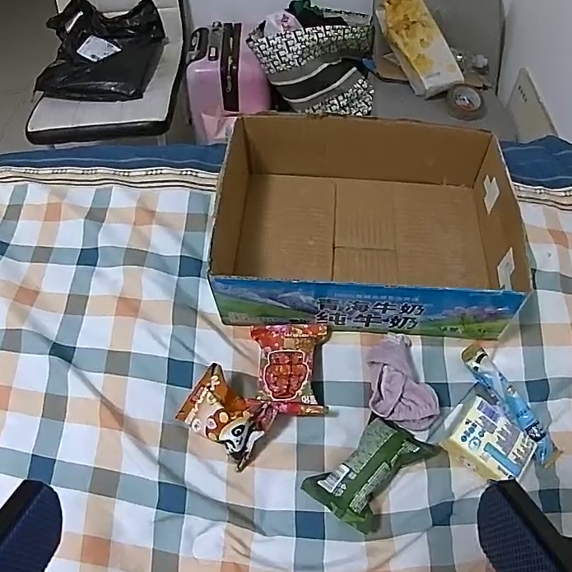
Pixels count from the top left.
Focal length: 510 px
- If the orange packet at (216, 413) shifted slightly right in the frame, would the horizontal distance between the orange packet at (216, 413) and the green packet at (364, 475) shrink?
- Yes.
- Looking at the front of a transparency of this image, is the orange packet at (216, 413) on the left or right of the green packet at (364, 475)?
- Left.
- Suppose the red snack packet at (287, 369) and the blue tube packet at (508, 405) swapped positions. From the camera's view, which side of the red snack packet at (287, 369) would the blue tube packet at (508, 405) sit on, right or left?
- Left.
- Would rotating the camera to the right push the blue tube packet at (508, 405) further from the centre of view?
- No.
